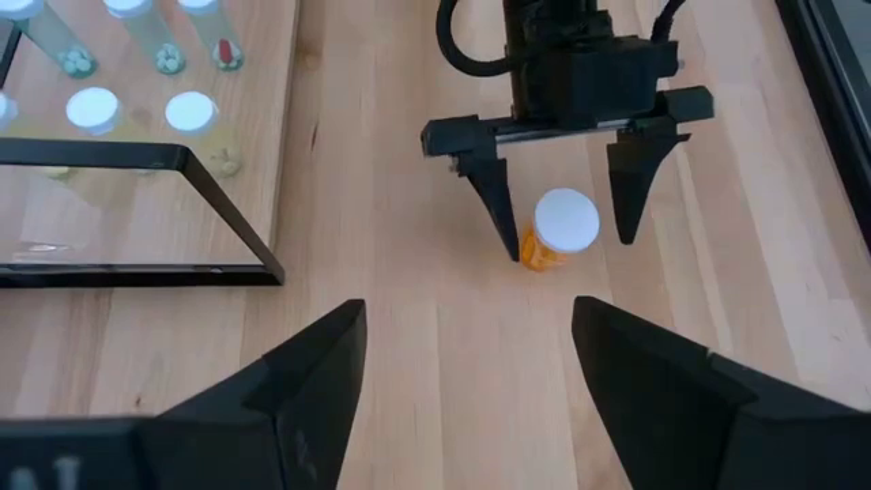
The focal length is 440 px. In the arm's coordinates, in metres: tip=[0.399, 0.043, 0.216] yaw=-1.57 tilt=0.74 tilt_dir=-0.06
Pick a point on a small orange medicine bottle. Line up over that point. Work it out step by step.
Small orange medicine bottle: pixel (561, 233)
Going straight down, the gripper lands at: (431, 383)
Offset right in the picture ~ 0.083 m
Offset up in the picture ~ 0.092 m
Picture right, in the arm's axes = (cos(yaw), sin(yaw)) = (cos(-1.57), sin(-1.57)) = (0.001, -1.000)
Picture up, in the arm's axes = (-sin(yaw), cos(yaw)) = (1.000, 0.001)
Move = offset right * picture right + offset up * picture up = 0.083 * (0.001, -1.000) + 0.092 * (1.000, 0.001) = (0.092, -0.083) m
New position = tip + move = (0.399, 0.043) + (0.092, -0.083) = (0.491, -0.040) m
Length of the move = sqrt(0.092**2 + (-0.083)**2) = 0.124 m
Lined up before moving (within 0.02 m)? 0.124 >= 0.02, so no
